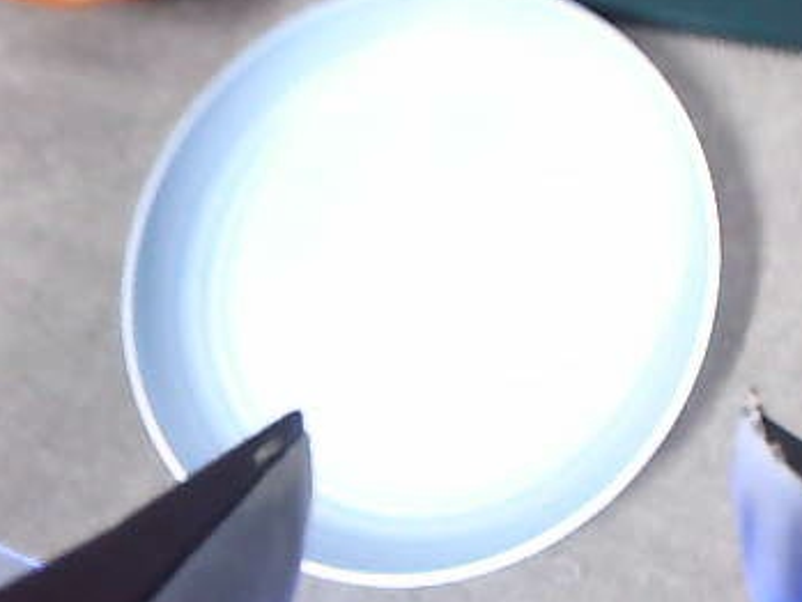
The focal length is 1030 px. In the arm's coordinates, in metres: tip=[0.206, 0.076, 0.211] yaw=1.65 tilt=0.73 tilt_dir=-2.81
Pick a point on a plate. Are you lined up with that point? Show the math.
Plate: pixel (426, 267)
Where the gripper would land if lowered vertically: (668, 556)
Error right in the picture: about -0.079 m
Error up in the picture: about 0.094 m
Picture right, in the arm's axes = (cos(yaw), sin(yaw)) = (cos(1.65), sin(1.65)) = (-0.079, 0.997)
Picture up, in the arm's axes = (-sin(yaw), cos(yaw)) = (-0.997, -0.079)
Move = error right * picture right + error up * picture up = -0.079 * (-0.079, 0.997) + 0.094 * (-0.997, -0.079) = (-0.087, -0.086) m
Goal = tip + move = (0.206, 0.076) + (-0.087, -0.086) = (0.119, -0.010) m
Distance to move = sqrt((-0.087)^2 + (-0.086)^2) = 0.122 m
Lined up (within 0.02 m)? 0.122 >= 0.02, so no
